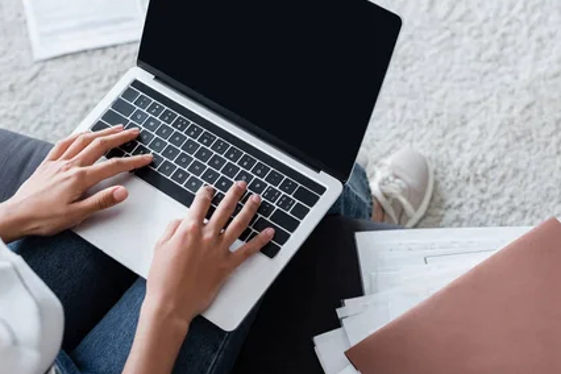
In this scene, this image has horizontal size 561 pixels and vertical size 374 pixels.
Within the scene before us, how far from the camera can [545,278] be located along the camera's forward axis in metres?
0.87

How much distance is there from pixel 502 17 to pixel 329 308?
868 millimetres

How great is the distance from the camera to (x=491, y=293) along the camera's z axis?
0.87m

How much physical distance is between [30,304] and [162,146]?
36 centimetres

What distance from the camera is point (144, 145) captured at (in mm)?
987

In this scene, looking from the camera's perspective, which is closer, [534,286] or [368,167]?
[534,286]

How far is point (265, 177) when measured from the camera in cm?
96

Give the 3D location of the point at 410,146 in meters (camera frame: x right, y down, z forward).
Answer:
(0.23, -0.07, 1.47)

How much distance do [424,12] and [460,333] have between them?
877 millimetres

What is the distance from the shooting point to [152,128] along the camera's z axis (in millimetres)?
995

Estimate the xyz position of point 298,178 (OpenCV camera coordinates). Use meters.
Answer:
(0.02, -0.01, 0.95)

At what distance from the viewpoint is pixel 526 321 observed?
85 centimetres

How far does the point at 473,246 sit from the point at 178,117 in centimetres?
39

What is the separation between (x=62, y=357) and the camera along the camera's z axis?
0.87 meters

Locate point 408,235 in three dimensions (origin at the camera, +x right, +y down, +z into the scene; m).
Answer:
(0.15, 0.06, 0.99)

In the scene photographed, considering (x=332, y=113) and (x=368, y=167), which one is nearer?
(x=332, y=113)

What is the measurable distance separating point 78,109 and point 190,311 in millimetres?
807

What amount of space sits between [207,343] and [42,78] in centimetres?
89

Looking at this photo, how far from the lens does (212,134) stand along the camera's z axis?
99 cm

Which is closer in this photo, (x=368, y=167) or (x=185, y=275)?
(x=185, y=275)

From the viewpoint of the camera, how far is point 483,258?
0.92 meters
